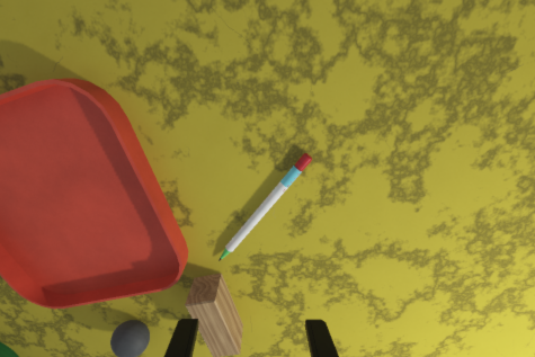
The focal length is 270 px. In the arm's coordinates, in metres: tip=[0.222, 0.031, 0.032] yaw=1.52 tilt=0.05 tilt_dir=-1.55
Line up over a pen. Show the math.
Pen: at (267, 203)
Spot straight below the gripper: (259, 202)
Error right in the image: about 0.007 m
Error up in the image: about 0.003 m
Image right, in the arm's axes = (cos(yaw), sin(yaw)) = (cos(1.52), sin(1.52)) = (0.051, 0.999)
Image up, in the arm's axes = (-sin(yaw), cos(yaw)) = (-0.999, 0.051)
Move = error right * image right + error up * image up = 0.007 * (0.051, 0.999) + 0.003 * (-0.999, 0.051) = (-0.003, 0.007) m
New position = tip + move = (0.222, 0.031) + (-0.003, 0.007) = (0.219, 0.038) m
Length of the move = sqrt((-0.003)^2 + 0.007^2) = 0.008 m
Lined up already (within 0.02 m)? 0.008 < 0.02, so yes
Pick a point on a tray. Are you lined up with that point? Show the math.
Tray: at (51, 193)
Spot straight below the gripper: (259, 202)
Error right in the image: about -0.180 m
Error up in the image: about 0.005 m
Image right, in the arm's axes = (cos(yaw), sin(yaw)) = (cos(1.52), sin(1.52)) = (0.051, 0.999)
Image up, in the arm's axes = (-sin(yaw), cos(yaw)) = (-0.999, 0.051)
Move = error right * image right + error up * image up = -0.180 * (0.051, 0.999) + 0.005 * (-0.999, 0.051) = (-0.014, -0.180) m
New position = tip + move = (0.222, 0.031) + (-0.014, -0.180) = (0.208, -0.149) m
Length of the move = sqrt((-0.014)^2 + (-0.180)^2) = 0.181 m
Lined up (within 0.02 m)? 0.181 >= 0.02, so no
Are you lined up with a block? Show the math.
Block: at (215, 314)
Spot straight below the gripper: (259, 202)
Error right in the image: about -0.037 m
Error up in the image: about -0.096 m
Image right, in the arm's axes = (cos(yaw), sin(yaw)) = (cos(1.52), sin(1.52)) = (0.051, 0.999)
Image up, in the arm's axes = (-sin(yaw), cos(yaw)) = (-0.999, 0.051)
Move = error right * image right + error up * image up = -0.037 * (0.051, 0.999) + (-0.096) * (-0.999, 0.051) = (0.094, -0.042) m
New position = tip + move = (0.222, 0.031) + (0.094, -0.042) = (0.316, -0.011) m
Length of the move = sqrt(0.094^2 + (-0.042)^2) = 0.103 m
Lined up (within 0.02 m)? 0.103 >= 0.02, so no
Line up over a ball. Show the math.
Ball: at (130, 339)
Spot straight below the gripper: (259, 202)
Error right in the image: about -0.131 m
Error up in the image: about -0.147 m
Image right, in the arm's axes = (cos(yaw), sin(yaw)) = (cos(1.52), sin(1.52)) = (0.051, 0.999)
Image up, in the arm's axes = (-sin(yaw), cos(yaw)) = (-0.999, 0.051)
Move = error right * image right + error up * image up = -0.131 * (0.051, 0.999) + (-0.147) * (-0.999, 0.051) = (0.140, -0.138) m
New position = tip + move = (0.222, 0.031) + (0.140, -0.138) = (0.362, -0.107) m
Length of the move = sqrt(0.140^2 + (-0.138)^2) = 0.197 m
Lined up already (within 0.02 m)? 0.197 >= 0.02, so no
